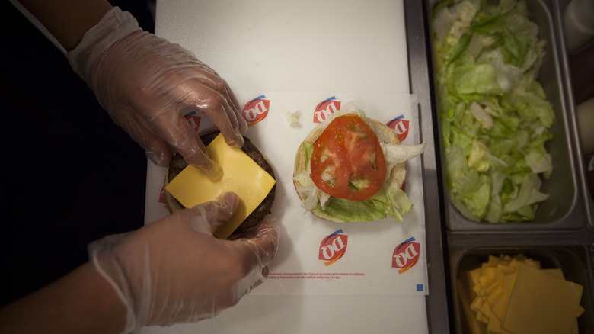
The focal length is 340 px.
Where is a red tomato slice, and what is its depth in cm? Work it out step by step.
Pixel: (348, 159)
Edges: (343, 115), (353, 200)
Span in the image = √((353 − 343)² + (200 − 115)²) = 86 px
Real span ≈ 8.1 cm
Distance = focal length × real span / span in the image = 340 × 8.1 / 86 = 32.0 cm
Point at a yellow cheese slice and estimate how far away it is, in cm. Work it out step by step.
Pixel: (228, 181)
Edges: (165, 187), (275, 182)
Span in the image = √((275 − 165)² + (187 − 182)²) = 110 px
Real span ≈ 10.9 cm
Distance = focal length × real span / span in the image = 340 × 10.9 / 110 = 33.7 cm
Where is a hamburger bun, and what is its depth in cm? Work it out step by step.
Pixel: (252, 154)
Edges: (168, 166), (273, 198)
Span in the image = √((273 − 168)² + (198 − 166)²) = 110 px
Real span ≈ 11.3 cm
Distance = focal length × real span / span in the image = 340 × 11.3 / 110 = 34.9 cm
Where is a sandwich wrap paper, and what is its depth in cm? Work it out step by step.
Pixel: (318, 237)
Edges: (236, 93), (410, 292)
Span in the image = √((410 − 236)² + (292 − 93)²) = 264 px
Real span ≈ 28.7 cm
Distance = focal length × real span / span in the image = 340 × 28.7 / 264 = 37.0 cm
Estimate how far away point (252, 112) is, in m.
0.385
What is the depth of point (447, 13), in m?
0.423
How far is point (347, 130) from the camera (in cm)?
32.5
